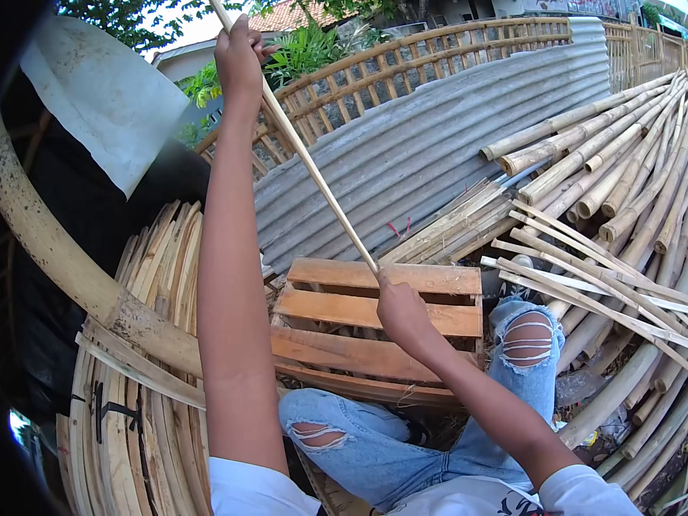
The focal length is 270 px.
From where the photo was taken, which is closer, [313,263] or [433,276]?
[433,276]

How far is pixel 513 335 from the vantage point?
14.73 inches

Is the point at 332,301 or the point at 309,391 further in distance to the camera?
the point at 332,301

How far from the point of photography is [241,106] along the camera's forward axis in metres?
0.22

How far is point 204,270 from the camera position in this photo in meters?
0.21

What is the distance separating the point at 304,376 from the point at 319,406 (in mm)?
157

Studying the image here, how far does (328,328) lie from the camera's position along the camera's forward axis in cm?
108.9

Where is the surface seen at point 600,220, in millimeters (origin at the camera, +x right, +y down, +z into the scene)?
(945, -138, 623)

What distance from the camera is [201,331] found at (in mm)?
200

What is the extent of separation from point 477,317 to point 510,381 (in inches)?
10.21

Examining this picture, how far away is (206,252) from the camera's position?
21.8cm

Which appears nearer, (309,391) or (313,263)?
(309,391)

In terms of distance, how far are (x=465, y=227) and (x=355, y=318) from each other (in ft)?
1.75

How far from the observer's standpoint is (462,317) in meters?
0.61

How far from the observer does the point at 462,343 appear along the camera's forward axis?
0.88 meters

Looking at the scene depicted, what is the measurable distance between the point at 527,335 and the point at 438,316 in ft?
0.95

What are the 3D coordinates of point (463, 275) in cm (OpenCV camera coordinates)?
(32.9, 4.9, 67.9)

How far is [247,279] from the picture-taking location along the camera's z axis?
0.761 feet

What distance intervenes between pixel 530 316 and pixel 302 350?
1.783 feet

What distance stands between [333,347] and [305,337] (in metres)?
0.09

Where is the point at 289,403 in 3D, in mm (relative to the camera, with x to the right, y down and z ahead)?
(-121, 298, 478)
